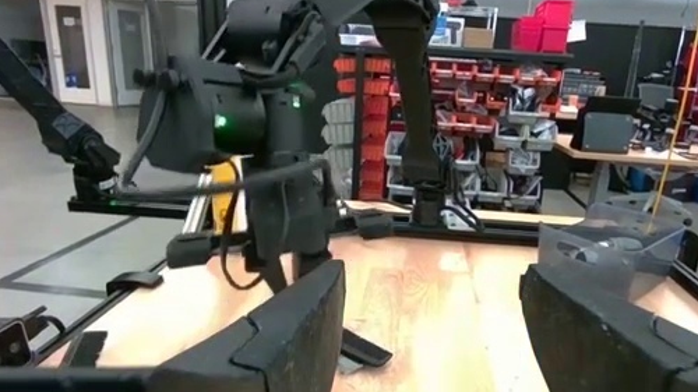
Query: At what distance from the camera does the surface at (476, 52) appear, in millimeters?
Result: It's roughly 2291 millimeters from the lens.
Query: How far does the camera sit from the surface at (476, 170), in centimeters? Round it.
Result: 240 centimeters, roughly.
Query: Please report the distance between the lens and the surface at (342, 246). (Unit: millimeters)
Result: 726 millimeters from the camera.
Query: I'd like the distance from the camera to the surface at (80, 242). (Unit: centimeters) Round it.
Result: I'd say 306 centimeters.
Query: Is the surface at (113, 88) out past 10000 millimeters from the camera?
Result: Nope.
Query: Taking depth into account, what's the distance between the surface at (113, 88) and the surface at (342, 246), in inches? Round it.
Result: Around 225 inches, point to point.
